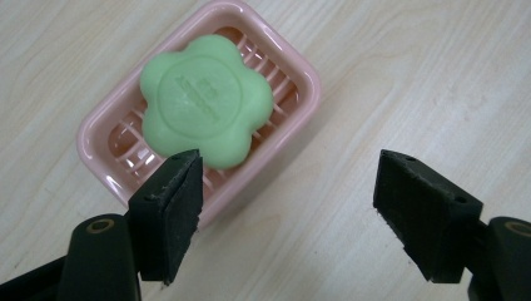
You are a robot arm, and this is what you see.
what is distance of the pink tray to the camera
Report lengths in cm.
15.4
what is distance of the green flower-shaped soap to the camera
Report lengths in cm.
12.3
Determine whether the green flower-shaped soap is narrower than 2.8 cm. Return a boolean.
false
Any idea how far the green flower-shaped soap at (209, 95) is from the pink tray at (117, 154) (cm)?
7.2
